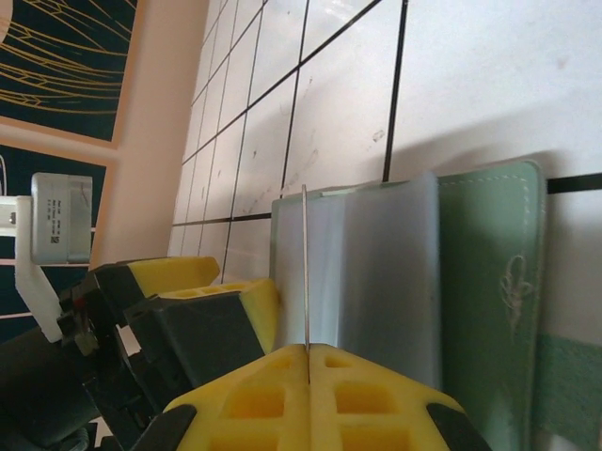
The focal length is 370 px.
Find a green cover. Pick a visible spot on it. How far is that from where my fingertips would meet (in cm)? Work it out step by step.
Where the fingertips would meet: pixel (308, 366), depth: about 9.3 cm
Green cover: pixel (492, 207), depth: about 10.3 cm
Forward = object depth - fingertip depth = 10.3 - 9.3 = 1.0 cm
Right of the fingertips: about 5.1 cm
Down from the fingertips: about -4.1 cm
Total distance = sqrt(forward^2 + right^2 + down^2) = sqrt(1.0^2 + 5.1^2 + (-4.1)^2) = 6.6 cm
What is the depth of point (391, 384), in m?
0.069
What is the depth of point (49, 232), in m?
0.162
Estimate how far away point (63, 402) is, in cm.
16.9
